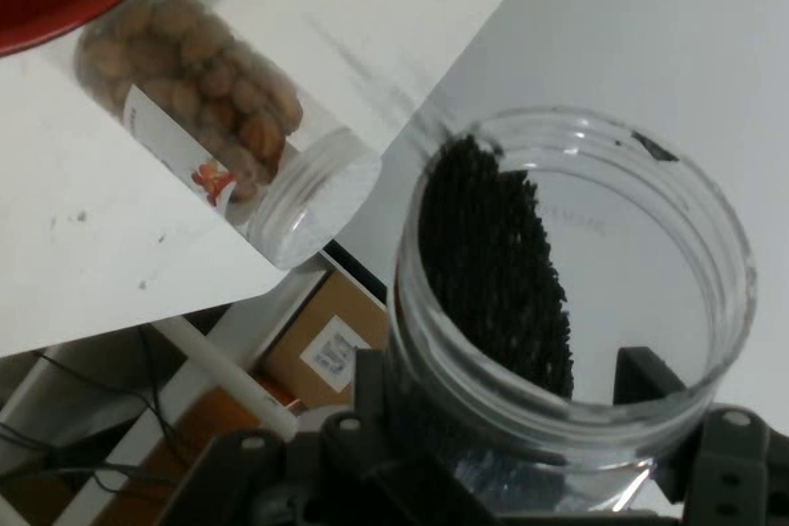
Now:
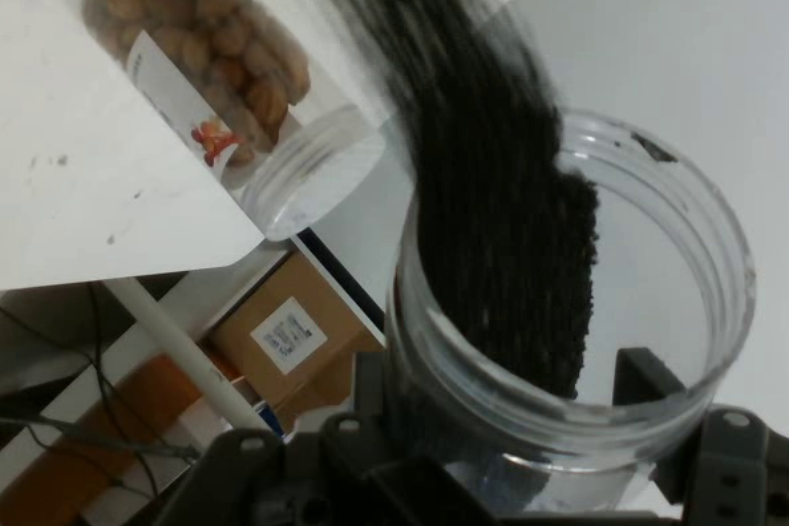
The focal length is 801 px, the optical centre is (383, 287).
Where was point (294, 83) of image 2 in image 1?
[284, 113]
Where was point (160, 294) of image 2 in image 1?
[207, 328]
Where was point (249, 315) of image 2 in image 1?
[296, 338]
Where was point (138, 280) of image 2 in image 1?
[184, 318]
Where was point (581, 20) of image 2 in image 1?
[584, 3]
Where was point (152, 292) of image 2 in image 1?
[199, 328]
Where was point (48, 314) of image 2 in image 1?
[103, 361]
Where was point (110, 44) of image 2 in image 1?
[106, 101]
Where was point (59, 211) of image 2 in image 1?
[86, 265]
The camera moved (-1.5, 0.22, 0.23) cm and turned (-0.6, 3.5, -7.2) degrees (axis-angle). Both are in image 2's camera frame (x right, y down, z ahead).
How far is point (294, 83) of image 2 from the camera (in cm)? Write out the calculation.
Same point in image 1: (284, 113)
Lens distortion: small
Corrected for the turn = (284, 113) rotated by (0.6, -3.5, 7.2) degrees = (257, 88)
Parallax in x = 257 - 294 = -37 px
Pixels from centre = 257 - 383 = -126 px
Depth = (focal length · move right - pixels from centre · move ahead) / parallax = (801 · (-1.5) - (-126) · 0.23) / (-37) = (-1201.5 - (-28.98)) / (-37) = -1172.52 / (-37) = 31.7 cm
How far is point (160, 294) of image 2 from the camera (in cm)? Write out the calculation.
Same point in image 1: (207, 328)
Lens distortion: small
Corrected for the turn = (207, 328) rotated by (0.6, -3.5, 7.2) degrees = (152, 294)
Parallax in x = 152 - 160 = -8 px, too small to triangulate
Depth by eye ≈ 128.1 cm
